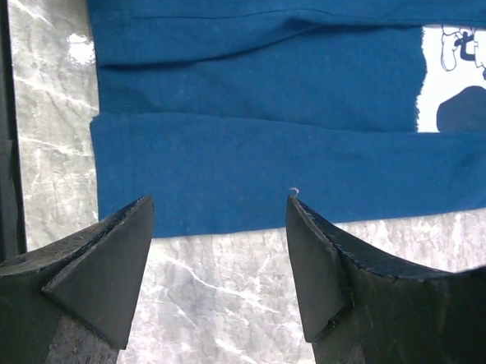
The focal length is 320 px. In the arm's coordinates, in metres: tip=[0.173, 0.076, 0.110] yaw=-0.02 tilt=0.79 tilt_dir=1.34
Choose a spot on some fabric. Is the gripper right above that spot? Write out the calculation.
Fabric: pixel (252, 85)
Where the gripper would land: (196, 175)
Offset right in the picture ≈ 0.043 m
Offset up in the picture ≈ 0.070 m
Picture right, in the arm's axes = (cos(yaw), sin(yaw)) = (cos(-0.02), sin(-0.02)) = (1.000, -0.020)
Picture up, in the arm's axes = (-sin(yaw), cos(yaw)) = (0.020, 1.000)
Move = offset right · picture right + offset up · picture up = 0.043 · (1.000, -0.020) + 0.070 · (0.020, 1.000) = (0.044, 0.069) m
New position = tip + move = (0.173, 0.076) + (0.044, 0.069) = (0.217, 0.145) m
Distance to move = √(0.044² + 0.069²) = 0.082 m
Lined up (within 0.02 m)? 0.082 ≥ 0.02, so no
